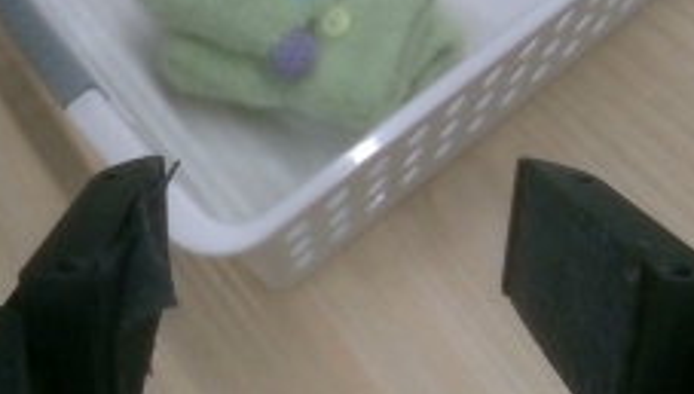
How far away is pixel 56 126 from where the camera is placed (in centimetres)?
26.3

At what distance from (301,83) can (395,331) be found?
90mm

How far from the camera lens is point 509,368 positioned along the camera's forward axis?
0.733 ft

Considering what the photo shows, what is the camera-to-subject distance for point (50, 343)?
6.7 cm

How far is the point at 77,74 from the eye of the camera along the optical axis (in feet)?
0.57

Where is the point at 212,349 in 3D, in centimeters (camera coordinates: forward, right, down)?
(23.0, -4.7, 5.3)

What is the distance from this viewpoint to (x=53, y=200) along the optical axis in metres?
0.25

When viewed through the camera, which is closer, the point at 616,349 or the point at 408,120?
the point at 616,349

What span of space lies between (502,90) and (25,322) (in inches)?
7.10

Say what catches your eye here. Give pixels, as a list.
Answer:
- white perforated plastic basket [426, 151]

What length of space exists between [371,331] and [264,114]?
93 millimetres

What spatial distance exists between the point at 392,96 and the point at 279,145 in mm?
53

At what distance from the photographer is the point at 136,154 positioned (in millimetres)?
166

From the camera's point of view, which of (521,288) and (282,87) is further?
(282,87)

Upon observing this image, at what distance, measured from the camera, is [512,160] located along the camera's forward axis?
0.25m

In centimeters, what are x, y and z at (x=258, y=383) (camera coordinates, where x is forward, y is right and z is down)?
(22.5, -3.0, 6.3)

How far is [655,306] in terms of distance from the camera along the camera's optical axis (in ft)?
0.24

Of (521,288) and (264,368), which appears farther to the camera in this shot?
(264,368)
